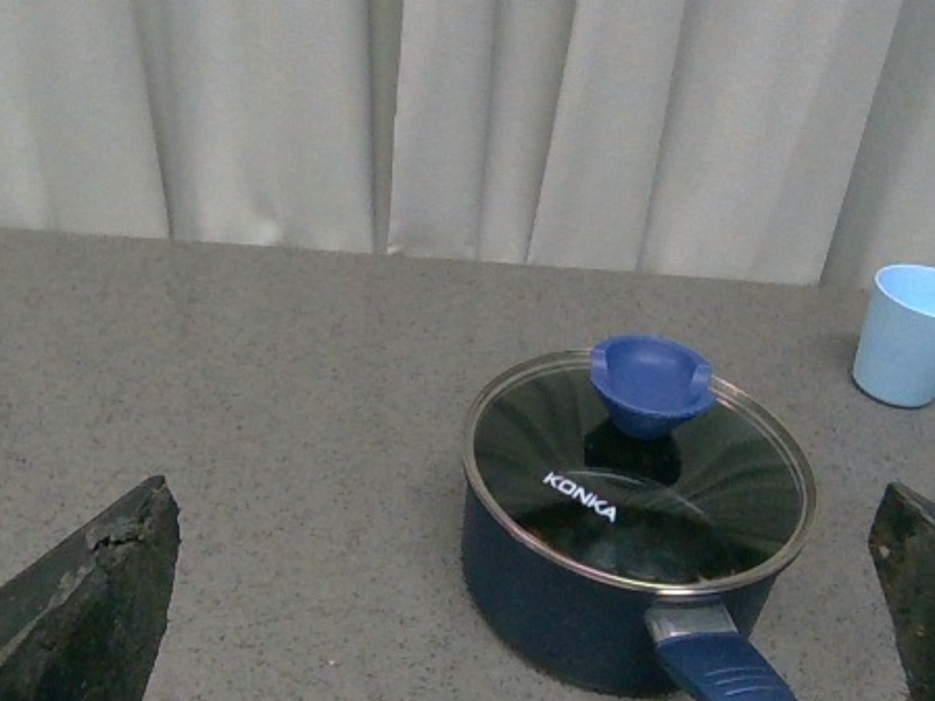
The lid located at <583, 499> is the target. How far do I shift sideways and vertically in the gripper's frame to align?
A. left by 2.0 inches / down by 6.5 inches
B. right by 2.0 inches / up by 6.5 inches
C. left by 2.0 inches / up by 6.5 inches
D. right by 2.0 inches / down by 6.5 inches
D
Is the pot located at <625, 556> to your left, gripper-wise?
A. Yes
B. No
B
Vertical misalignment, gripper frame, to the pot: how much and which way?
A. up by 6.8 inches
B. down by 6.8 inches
B
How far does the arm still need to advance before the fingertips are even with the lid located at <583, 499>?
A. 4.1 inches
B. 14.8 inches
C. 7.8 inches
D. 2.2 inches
C
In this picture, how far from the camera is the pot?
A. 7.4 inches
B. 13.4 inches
B
